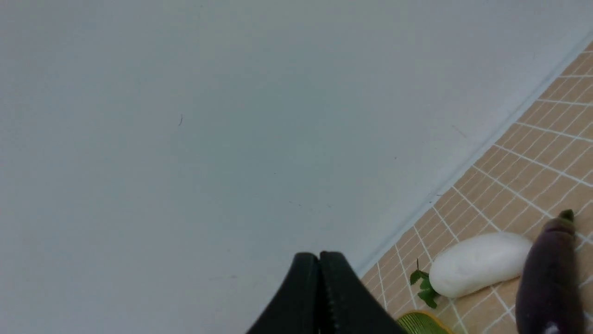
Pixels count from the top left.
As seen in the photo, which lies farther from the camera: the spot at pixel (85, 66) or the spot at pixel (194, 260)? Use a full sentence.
Of the spot at pixel (85, 66) and the spot at pixel (194, 260), the more remote from the camera is the spot at pixel (194, 260).

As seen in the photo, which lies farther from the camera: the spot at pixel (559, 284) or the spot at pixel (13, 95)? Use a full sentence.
Of the spot at pixel (559, 284) and the spot at pixel (13, 95), the more remote from the camera is the spot at pixel (13, 95).

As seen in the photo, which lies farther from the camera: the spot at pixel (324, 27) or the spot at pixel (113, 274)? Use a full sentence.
Of the spot at pixel (324, 27) and the spot at pixel (113, 274), the more remote from the camera is the spot at pixel (113, 274).

